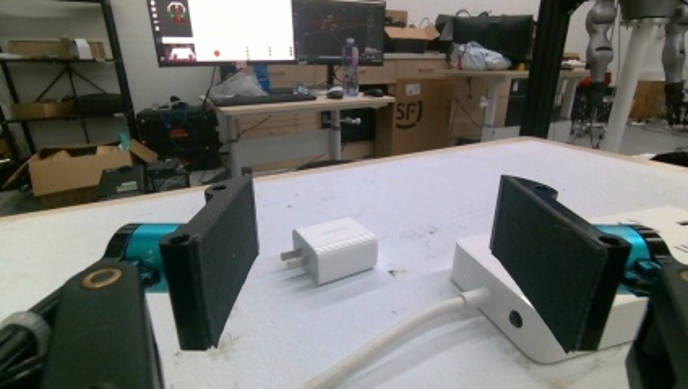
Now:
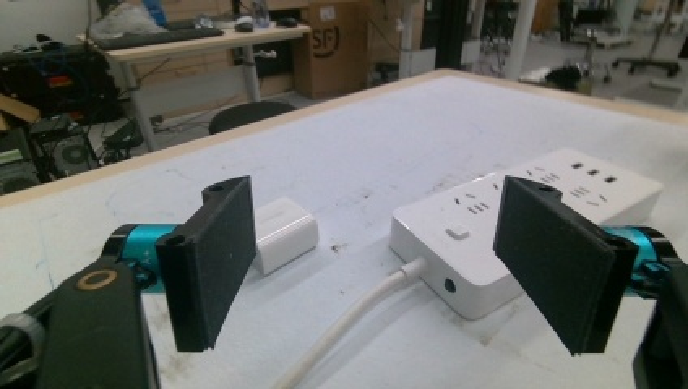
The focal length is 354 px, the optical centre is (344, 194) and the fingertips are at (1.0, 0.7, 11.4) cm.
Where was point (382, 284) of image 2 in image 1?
[436, 306]
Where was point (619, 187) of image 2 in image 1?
out of view
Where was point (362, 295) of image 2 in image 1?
[414, 314]
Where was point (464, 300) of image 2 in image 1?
[532, 338]
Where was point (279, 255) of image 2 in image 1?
[334, 266]
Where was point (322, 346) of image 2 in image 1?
[365, 352]
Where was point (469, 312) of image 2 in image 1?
[538, 353]
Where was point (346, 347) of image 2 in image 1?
[391, 364]
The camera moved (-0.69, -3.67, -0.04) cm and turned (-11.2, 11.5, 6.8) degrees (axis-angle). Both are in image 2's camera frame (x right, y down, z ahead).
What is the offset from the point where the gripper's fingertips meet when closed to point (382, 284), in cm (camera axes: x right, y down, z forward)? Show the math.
Same point in image 1: (436, 306)
Lens distortion: small
Without the rotation = (436, 306) rotated by (11.2, -11.5, -6.8) degrees = (369, 224)
Disparity in y = 224 - 284 = -60 px
Pixels from centre = 224 - 194 = 30 px
Depth = (focal length * move down - pixels from centre * move ahead) / disparity = (354 * (-3.67) - 30 * (-0.04)) / (-60) = (-1299.18 - (-1.2)) / (-60) = -1297.98 / (-60) = 21.6 cm
Right of the camera = (x - centre x) * depth / focal length = (382 - 344) * 21.6 / 354 = 2.3 cm
Down from the camera = (y - centre y) * depth / focal length = (284 - 194) * 21.6 / 354 = 5.5 cm
From the fingertips = (right, down, depth) - fingertips = (2.3, 5.5, 21.6) - (1.0, 0.7, 11.4) = (1.3, 4.8, 10.2) cm
Would closing now pinch that exact spot? no
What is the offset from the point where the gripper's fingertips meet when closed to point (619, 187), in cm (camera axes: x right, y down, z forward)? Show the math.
Same point in image 1: out of view, so can't triangulate
Depth by eye ~ 27.9 cm
Right of the camera ~ 21.9 cm
Down from the camera ~ -0.6 cm
From the fingertips = (right, down, depth) - fingertips = (21.9, -0.6, 27.9) - (1.0, 0.7, 11.4) = (20.9, -1.3, 16.5) cm
Would closing now pinch that exact spot? no
